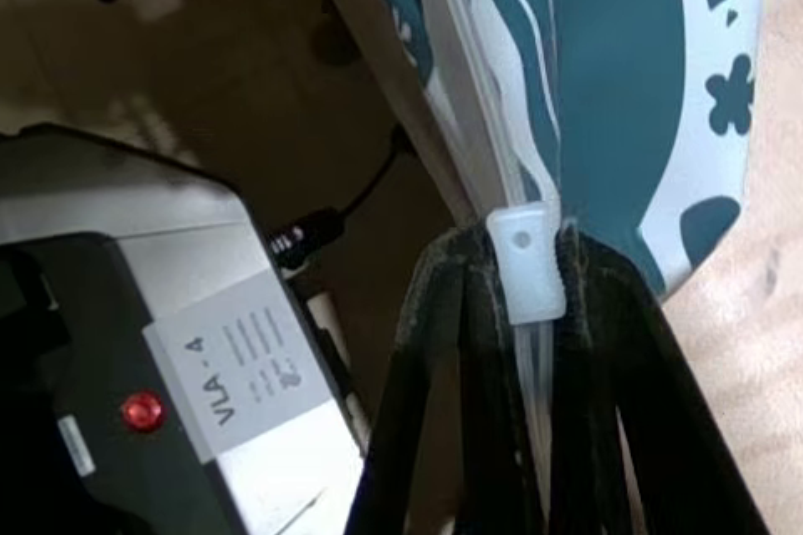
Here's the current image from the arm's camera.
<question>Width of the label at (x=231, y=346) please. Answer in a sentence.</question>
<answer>The width of the label at (x=231, y=346) is 9.9 cm.</answer>
